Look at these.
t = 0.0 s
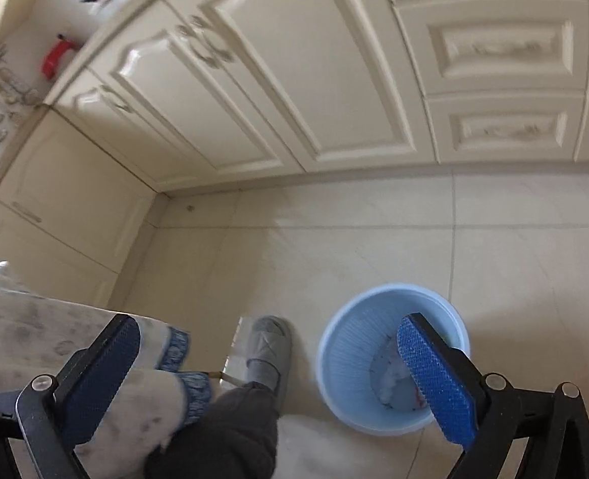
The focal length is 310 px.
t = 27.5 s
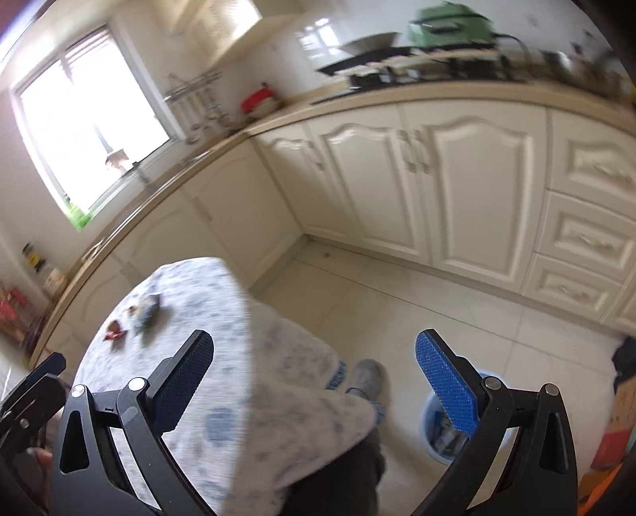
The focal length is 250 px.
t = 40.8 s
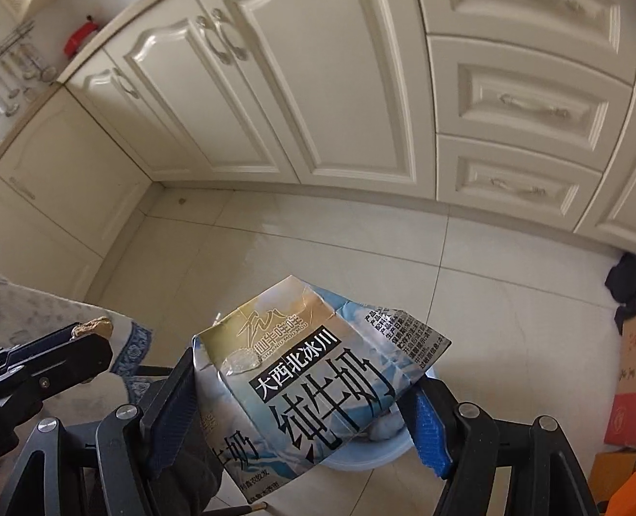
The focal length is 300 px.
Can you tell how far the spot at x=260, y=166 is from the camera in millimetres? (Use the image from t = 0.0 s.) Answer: Roughly 940 mm.
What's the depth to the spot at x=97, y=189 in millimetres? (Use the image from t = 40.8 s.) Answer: It's about 924 mm away.
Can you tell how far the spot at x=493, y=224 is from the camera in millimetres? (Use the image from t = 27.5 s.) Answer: Approximately 559 mm.
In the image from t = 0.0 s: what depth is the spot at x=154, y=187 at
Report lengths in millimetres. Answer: 1259 mm from the camera.
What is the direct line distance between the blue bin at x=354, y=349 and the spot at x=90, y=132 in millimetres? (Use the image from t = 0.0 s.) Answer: It comes to 1133 mm.
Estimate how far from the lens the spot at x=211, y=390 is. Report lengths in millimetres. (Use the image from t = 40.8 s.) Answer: 83 mm from the camera.
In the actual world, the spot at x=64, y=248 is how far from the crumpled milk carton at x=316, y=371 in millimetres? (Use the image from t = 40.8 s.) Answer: 1227 mm
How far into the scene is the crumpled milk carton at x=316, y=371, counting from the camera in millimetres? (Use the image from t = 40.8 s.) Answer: The camera is 86 mm from the crumpled milk carton at x=316, y=371.
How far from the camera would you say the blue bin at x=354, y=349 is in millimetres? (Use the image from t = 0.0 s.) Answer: About 558 mm from the camera.
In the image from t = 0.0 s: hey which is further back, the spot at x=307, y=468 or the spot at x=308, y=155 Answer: The spot at x=308, y=155 is more distant.
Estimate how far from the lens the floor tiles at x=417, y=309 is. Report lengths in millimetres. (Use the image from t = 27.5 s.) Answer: 866 mm, roughly.
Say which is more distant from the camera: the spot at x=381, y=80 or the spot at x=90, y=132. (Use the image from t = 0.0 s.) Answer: The spot at x=90, y=132 is further away.
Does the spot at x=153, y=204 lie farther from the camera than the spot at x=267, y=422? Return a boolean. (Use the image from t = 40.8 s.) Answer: true
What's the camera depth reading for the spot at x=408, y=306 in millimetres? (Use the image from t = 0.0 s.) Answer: Depth: 518 mm.
